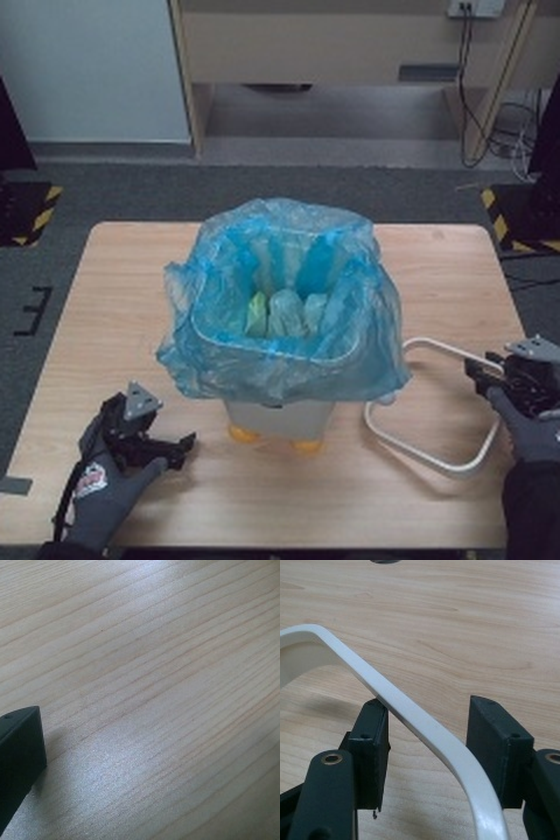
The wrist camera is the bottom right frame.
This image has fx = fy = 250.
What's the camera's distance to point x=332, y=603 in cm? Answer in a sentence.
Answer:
Point x=332, y=603 has a depth from the camera of 26.3 cm.
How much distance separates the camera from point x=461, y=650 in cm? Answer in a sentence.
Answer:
The range from the camera to point x=461, y=650 is 22.2 cm.
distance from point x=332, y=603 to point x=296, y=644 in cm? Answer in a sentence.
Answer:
In the real scene, point x=332, y=603 and point x=296, y=644 are separated by 12.5 cm, point to point.
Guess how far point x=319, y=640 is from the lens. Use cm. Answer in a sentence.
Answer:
The depth of point x=319, y=640 is 14.9 cm.
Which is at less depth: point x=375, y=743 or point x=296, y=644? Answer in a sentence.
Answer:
Between point x=375, y=743 and point x=296, y=644, the lens is nearest to point x=375, y=743.
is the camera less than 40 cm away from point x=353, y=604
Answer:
Yes.
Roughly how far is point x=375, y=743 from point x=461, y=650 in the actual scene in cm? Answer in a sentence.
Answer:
Between point x=375, y=743 and point x=461, y=650, the distance is 16.8 cm.
